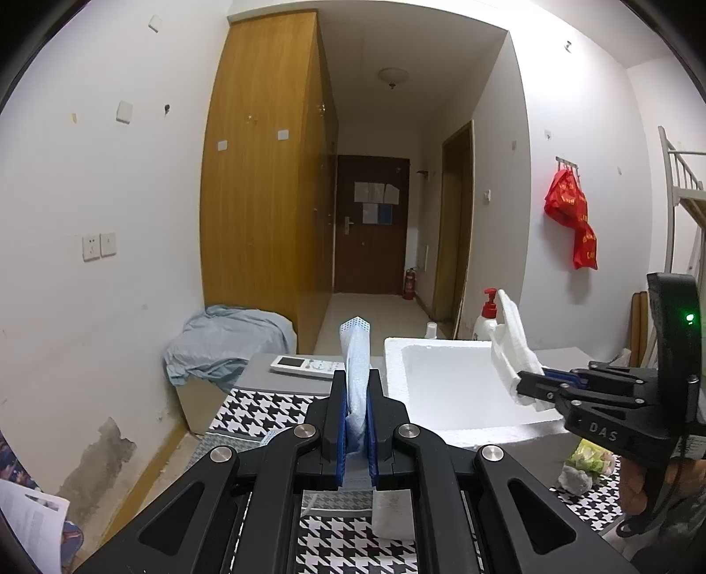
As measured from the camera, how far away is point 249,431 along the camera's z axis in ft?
1.178

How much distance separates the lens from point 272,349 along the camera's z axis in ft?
4.120

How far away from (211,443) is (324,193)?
2.523 meters

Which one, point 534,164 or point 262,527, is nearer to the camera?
point 262,527

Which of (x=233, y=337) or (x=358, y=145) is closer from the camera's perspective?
(x=233, y=337)

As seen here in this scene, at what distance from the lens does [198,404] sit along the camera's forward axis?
1.068m

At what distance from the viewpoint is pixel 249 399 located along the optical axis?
433 mm

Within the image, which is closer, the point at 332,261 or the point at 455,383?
the point at 455,383

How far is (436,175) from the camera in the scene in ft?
9.288

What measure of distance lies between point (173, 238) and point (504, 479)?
1.445m

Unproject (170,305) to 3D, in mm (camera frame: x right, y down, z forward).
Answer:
(-909, -8, 1114)

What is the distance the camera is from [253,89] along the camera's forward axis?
1.097 m

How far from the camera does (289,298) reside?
1477 mm

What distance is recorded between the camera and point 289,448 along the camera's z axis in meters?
0.064

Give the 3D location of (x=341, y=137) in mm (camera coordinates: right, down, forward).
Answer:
(-201, -2477, 3413)

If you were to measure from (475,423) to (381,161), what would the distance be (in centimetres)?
392.1

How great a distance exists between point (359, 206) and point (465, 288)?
7.218 ft

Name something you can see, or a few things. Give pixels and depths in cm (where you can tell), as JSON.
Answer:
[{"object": "blue face mask", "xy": [357, 354], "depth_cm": 12.1}, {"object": "white foam box", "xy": [442, 424]}]
